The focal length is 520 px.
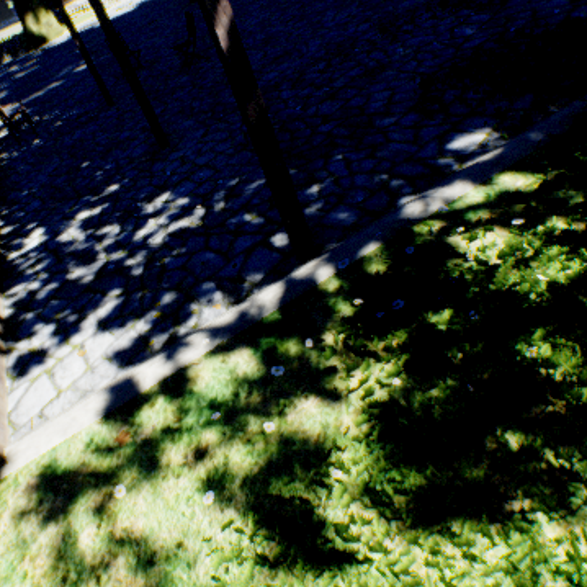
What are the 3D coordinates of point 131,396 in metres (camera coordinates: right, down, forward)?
(-1.37, 0.86, 4.30)

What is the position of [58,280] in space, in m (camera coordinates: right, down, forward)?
(-2.98, -0.16, 6.22)

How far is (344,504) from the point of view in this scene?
315 cm

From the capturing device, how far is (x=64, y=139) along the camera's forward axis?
11208 mm

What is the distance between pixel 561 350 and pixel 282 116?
18.6 feet

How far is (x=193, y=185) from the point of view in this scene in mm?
7072

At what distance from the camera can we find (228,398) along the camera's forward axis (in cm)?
401

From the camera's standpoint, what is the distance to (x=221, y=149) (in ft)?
25.3

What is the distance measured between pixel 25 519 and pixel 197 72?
10.6 metres

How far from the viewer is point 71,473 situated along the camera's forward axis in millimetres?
3883

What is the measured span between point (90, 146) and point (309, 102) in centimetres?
490

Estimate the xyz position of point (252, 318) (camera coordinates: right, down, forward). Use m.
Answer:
(-0.38, 0.20, 4.58)

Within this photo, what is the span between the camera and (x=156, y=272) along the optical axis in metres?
5.67

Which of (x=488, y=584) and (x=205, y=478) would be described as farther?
(x=205, y=478)

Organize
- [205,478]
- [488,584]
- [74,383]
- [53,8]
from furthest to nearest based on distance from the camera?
[53,8] > [74,383] > [205,478] > [488,584]

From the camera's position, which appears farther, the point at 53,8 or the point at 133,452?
the point at 53,8

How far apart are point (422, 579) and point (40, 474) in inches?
111

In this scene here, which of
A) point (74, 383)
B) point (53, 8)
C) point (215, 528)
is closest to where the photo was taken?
point (215, 528)

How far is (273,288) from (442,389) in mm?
1729

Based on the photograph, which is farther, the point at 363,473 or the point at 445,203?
the point at 445,203

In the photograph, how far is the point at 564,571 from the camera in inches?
104

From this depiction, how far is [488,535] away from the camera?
112 inches

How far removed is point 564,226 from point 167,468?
3495 mm
